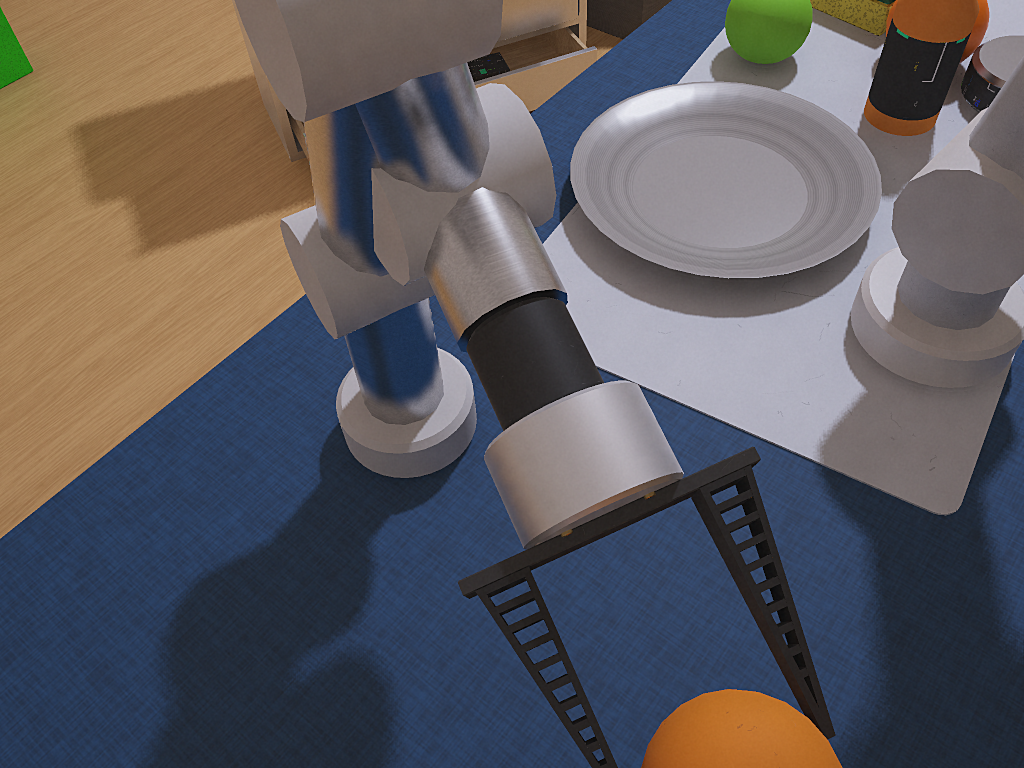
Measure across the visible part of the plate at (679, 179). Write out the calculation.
Physical size ≈ 23.0 cm
Opposite edges: (571, 179), (880, 179)
Apparent size = 880 - 571 = 309 px
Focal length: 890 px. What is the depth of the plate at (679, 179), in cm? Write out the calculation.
Depth = focal length · physical size / apparent size = 890 · 23.0 / 309 = 66.2 cm
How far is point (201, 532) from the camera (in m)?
0.53
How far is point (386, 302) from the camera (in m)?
0.44
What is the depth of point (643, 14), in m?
1.91
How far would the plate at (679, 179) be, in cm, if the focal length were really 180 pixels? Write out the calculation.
Depth = focal length · physical size / apparent size = 180 · 23.0 / 309 = 13.4 cm
